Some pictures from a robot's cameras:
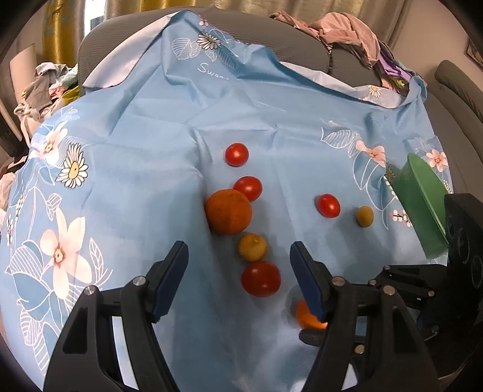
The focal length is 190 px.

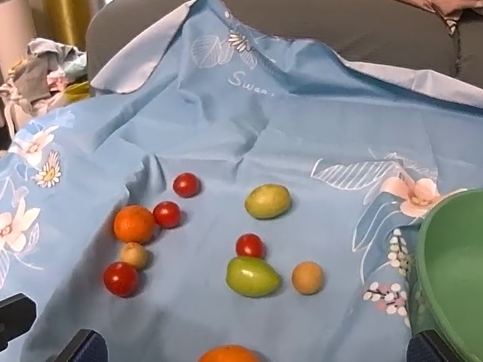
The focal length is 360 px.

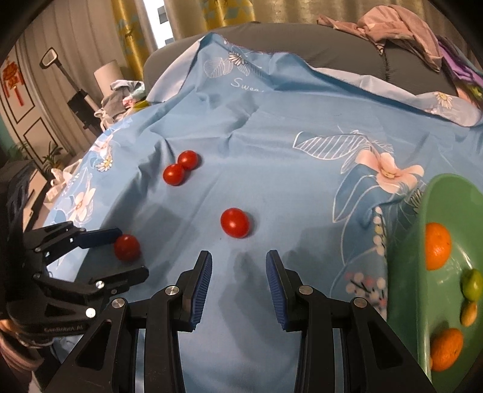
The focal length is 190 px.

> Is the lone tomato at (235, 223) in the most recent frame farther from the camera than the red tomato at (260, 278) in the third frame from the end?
yes
